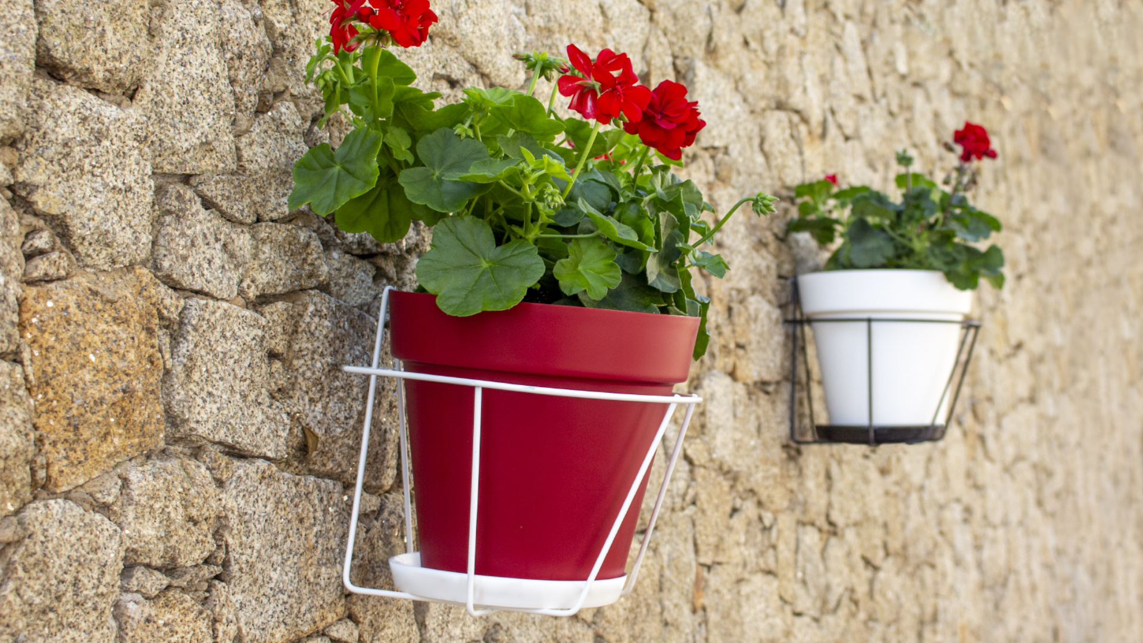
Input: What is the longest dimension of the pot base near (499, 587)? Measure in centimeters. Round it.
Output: 14
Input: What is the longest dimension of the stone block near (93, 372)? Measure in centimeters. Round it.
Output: 12
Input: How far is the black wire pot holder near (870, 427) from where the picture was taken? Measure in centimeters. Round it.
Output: 121
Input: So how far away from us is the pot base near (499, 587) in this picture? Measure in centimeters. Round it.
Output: 69
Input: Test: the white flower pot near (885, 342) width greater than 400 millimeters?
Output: no
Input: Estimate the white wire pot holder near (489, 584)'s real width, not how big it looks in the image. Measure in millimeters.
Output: 184
